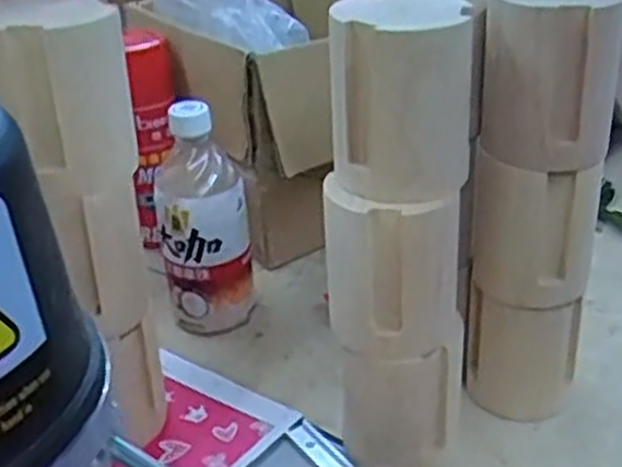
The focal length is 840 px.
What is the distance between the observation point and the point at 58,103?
47.1 centimetres

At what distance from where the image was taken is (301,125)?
0.69 m

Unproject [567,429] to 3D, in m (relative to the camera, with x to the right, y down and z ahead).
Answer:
(0.178, 0.136, 0.573)

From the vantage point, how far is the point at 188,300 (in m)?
0.69

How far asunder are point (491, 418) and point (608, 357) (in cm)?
12.6

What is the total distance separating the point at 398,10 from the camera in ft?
1.49

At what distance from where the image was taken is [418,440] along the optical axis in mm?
544

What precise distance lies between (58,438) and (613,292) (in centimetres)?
63.9

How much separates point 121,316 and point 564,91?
304 mm

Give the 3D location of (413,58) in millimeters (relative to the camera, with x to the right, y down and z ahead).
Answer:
(52, -89, 426)

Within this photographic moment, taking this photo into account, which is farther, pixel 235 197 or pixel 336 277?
pixel 235 197

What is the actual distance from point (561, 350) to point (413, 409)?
0.12 metres

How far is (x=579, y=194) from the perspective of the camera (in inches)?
20.10

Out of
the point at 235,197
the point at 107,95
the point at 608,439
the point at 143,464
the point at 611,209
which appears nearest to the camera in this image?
the point at 143,464

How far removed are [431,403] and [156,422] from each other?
19.8cm

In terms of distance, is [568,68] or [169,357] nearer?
[568,68]

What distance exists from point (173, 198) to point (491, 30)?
0.930ft

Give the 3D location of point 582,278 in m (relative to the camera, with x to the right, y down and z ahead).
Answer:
(0.180, 0.030, 0.545)

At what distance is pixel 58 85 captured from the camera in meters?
0.47

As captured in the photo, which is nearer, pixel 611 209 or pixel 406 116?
pixel 406 116

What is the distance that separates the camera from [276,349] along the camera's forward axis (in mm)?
691

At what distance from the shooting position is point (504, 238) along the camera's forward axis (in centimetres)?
53.6

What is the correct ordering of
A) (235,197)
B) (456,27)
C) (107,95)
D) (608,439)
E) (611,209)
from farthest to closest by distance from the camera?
(611,209)
(235,197)
(608,439)
(107,95)
(456,27)
